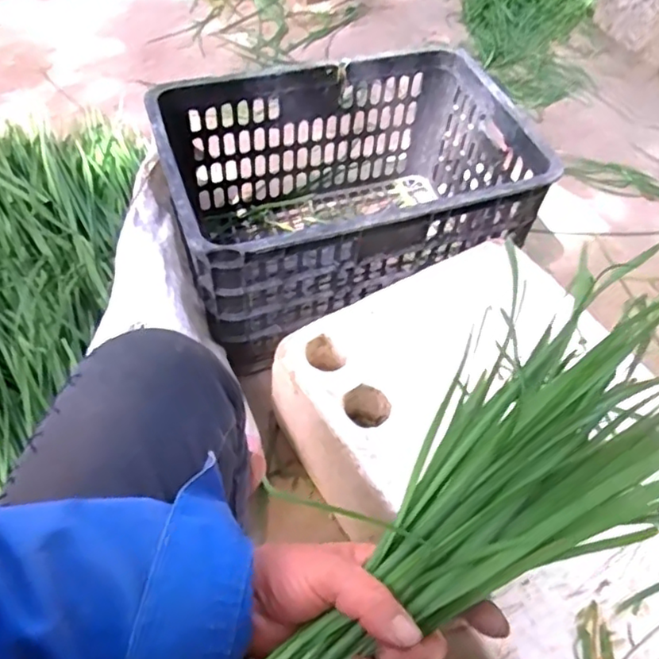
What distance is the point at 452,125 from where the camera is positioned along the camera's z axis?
3.318 feet

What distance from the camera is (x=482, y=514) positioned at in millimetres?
343

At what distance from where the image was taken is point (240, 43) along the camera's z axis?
1415 millimetres

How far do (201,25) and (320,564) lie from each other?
1.392 m

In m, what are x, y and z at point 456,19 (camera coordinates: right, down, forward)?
(0.308, -0.753, 1.485)

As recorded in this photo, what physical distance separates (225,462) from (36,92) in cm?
110.9

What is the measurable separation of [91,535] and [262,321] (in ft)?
1.623

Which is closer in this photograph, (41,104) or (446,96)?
(446,96)

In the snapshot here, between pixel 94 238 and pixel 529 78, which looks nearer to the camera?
pixel 94 238

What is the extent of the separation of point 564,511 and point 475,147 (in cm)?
73.1

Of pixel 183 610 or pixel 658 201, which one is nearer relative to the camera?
pixel 183 610

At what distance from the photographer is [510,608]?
1.806 feet

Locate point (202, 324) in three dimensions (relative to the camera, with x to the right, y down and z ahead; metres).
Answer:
(-0.158, -0.006, 0.756)

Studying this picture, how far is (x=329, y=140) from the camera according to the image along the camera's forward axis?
1.004 meters

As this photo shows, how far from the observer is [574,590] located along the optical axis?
56.2 cm

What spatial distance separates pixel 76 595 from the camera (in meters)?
0.308

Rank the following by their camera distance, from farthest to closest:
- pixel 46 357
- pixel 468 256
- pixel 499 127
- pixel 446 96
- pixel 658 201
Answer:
pixel 658 201 → pixel 446 96 → pixel 499 127 → pixel 468 256 → pixel 46 357

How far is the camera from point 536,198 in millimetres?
802

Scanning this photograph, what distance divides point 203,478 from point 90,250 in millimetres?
541

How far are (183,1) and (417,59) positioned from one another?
812 millimetres

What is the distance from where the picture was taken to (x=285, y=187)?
3.465 feet

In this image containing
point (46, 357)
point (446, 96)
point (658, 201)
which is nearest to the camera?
point (46, 357)

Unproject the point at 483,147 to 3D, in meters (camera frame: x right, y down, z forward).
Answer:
(0.233, -0.276, 0.925)
